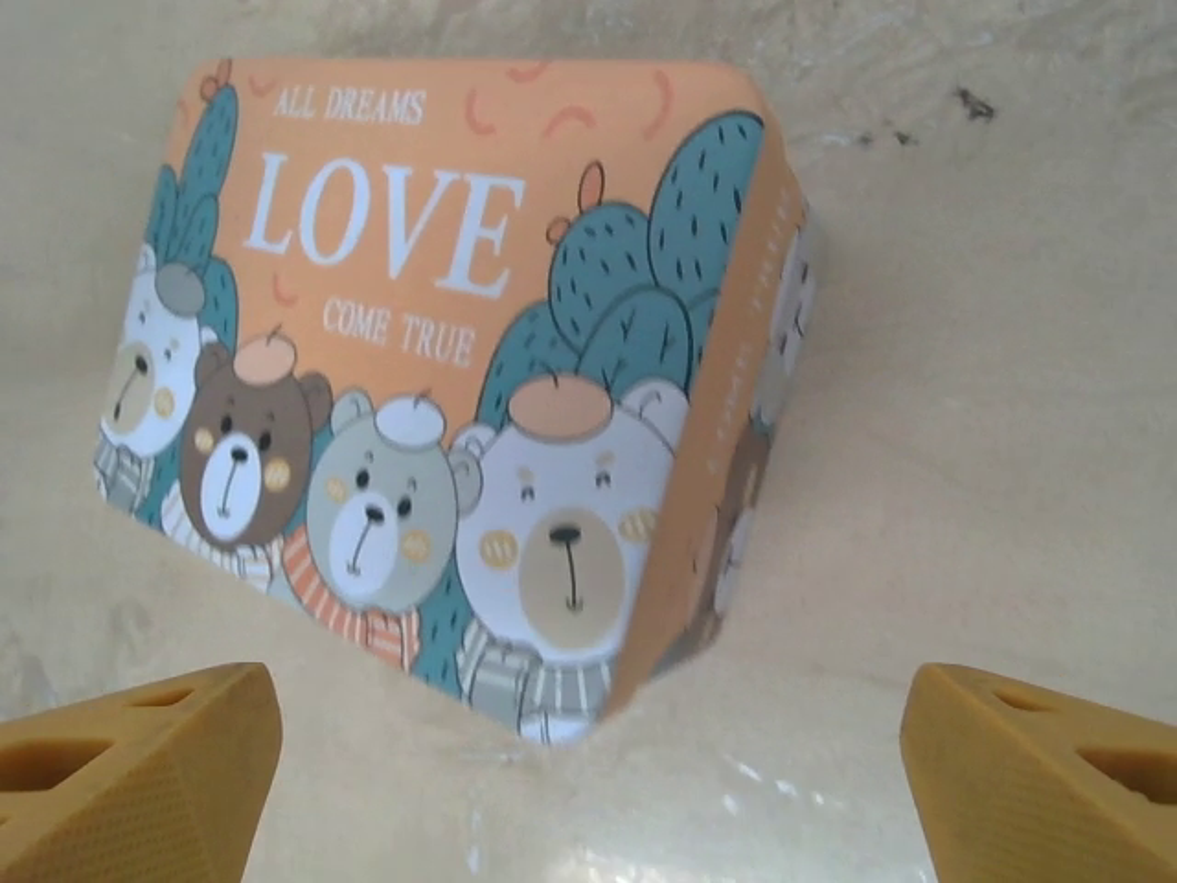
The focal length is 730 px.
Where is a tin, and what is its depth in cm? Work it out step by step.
Position in the image: (460, 368)
Edge pixels: (371, 651), (536, 61)
Apparent size = √((536 - 371)² + (651 - 61)²) = 613 px
Real size ≈ 12.7 cm
Distance = focal length × real size / apparent size = 730 × 12.7 / 613 = 15.1 cm
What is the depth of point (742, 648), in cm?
19.0
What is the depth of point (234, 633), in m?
0.285
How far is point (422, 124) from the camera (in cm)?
15.9
